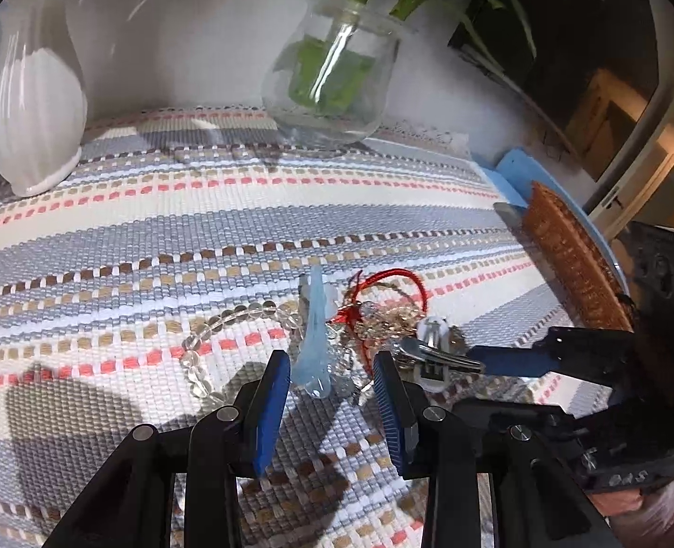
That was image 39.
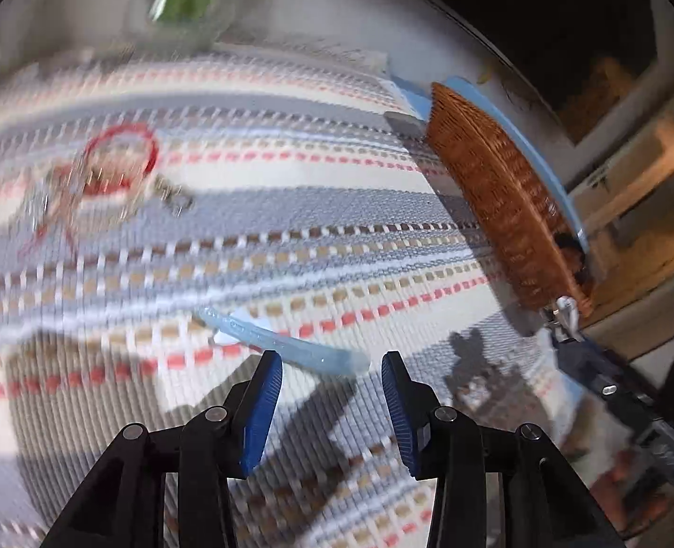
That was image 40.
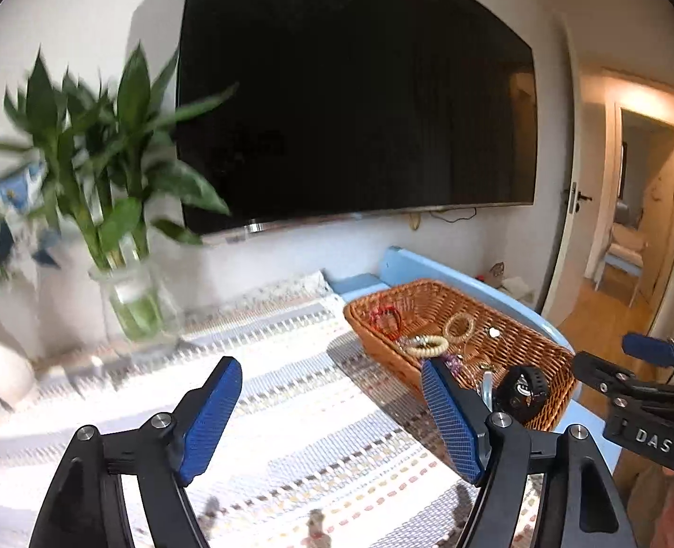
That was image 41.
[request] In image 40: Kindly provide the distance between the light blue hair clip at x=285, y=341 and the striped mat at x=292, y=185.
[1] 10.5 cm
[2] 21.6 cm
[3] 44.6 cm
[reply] 1
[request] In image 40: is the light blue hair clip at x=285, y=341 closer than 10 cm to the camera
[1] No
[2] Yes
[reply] 1
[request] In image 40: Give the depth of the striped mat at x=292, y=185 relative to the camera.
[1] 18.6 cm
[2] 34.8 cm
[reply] 1
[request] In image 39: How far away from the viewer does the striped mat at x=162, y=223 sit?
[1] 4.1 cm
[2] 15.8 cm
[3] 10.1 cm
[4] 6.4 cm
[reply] 2
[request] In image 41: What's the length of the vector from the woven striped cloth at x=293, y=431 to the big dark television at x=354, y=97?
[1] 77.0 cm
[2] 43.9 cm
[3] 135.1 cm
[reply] 2
